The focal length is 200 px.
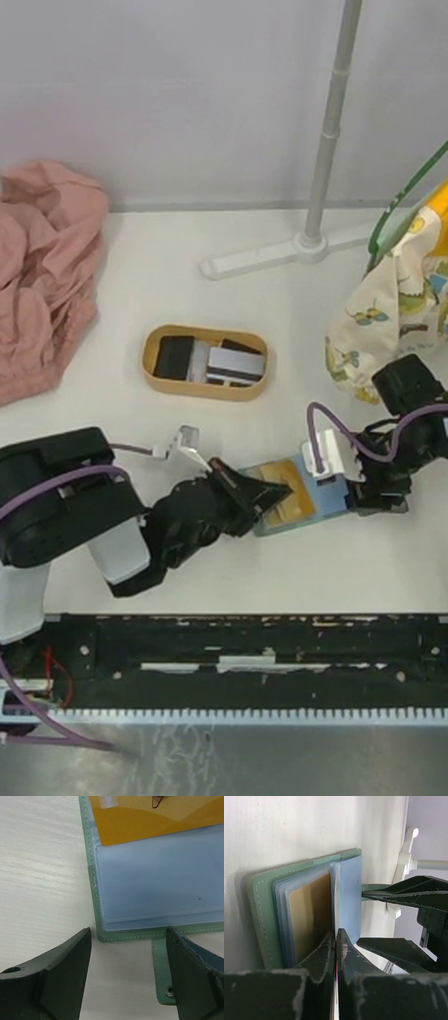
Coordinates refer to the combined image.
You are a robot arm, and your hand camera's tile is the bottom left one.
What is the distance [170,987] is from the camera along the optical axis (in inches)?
5.65

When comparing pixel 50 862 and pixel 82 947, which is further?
pixel 50 862

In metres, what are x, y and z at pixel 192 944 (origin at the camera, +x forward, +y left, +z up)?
(0.103, -0.042, -0.019)

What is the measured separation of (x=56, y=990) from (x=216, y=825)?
0.13 m

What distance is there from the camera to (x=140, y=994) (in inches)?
6.66

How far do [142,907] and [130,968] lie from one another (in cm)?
5.6

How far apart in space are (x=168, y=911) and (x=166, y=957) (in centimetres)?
3.8

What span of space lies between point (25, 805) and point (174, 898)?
0.11 m

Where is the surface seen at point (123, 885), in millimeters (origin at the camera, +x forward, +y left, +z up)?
(135, -8, 15)

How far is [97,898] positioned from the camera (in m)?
0.14

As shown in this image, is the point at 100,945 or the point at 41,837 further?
the point at 100,945

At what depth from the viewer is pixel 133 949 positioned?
6.19 inches

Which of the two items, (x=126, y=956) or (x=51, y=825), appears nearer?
(x=51, y=825)

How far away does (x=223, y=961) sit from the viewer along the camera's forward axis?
81mm

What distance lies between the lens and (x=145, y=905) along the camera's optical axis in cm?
13.8

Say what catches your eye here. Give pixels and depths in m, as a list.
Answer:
- orange-tan card [157, 819]: 0.117 m

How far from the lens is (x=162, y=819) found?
0.385ft

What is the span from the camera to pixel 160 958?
153 mm
